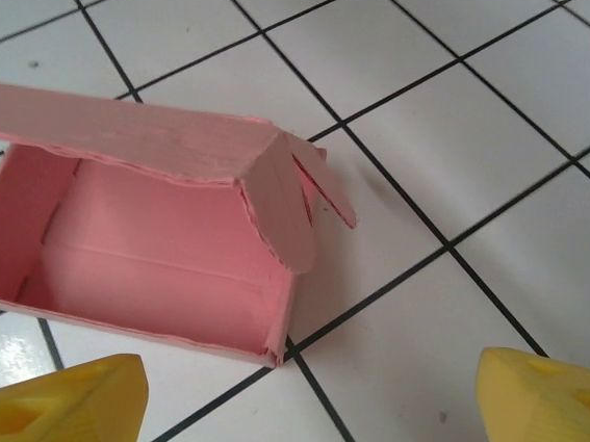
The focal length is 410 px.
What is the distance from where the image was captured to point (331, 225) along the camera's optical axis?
230 mm

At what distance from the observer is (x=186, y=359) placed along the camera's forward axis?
201 millimetres

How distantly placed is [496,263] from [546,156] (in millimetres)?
81

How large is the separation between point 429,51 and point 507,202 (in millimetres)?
123

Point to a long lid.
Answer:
(135, 135)

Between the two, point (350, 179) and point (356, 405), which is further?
point (350, 179)

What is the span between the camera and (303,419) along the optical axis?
0.19 meters

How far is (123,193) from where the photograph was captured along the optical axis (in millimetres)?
240

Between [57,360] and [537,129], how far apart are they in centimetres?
30.2

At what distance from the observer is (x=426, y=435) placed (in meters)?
0.18

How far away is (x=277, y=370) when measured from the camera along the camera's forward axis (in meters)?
0.20

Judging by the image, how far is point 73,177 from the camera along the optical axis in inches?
9.64

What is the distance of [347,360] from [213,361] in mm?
65

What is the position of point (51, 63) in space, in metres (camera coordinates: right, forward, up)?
(-0.171, 0.288, 0.110)

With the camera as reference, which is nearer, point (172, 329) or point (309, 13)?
point (172, 329)

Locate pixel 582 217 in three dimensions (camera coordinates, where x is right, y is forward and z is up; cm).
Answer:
(16.2, 22.7, 0.2)

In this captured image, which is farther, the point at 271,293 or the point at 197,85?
the point at 197,85

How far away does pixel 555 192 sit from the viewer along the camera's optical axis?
0.770ft
